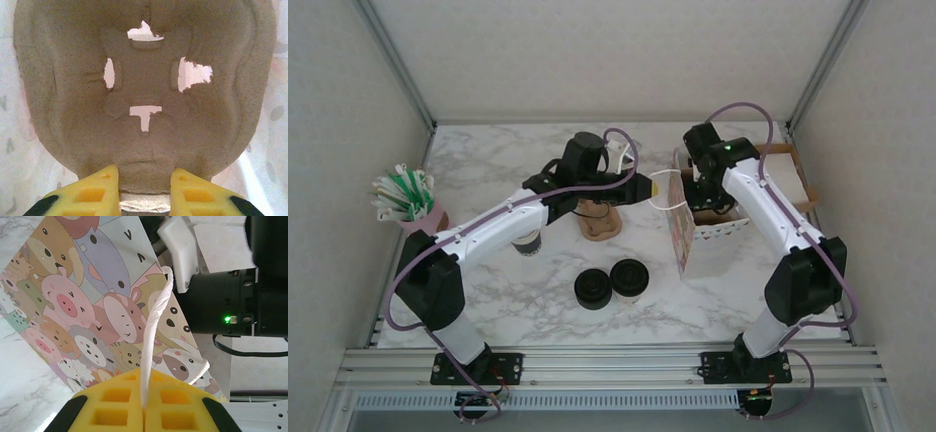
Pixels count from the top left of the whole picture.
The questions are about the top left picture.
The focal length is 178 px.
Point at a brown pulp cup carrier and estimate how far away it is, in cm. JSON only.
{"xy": [144, 76], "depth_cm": 11.7}
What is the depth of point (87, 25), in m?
0.093
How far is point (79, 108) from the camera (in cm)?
9.8
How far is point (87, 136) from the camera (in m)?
0.099
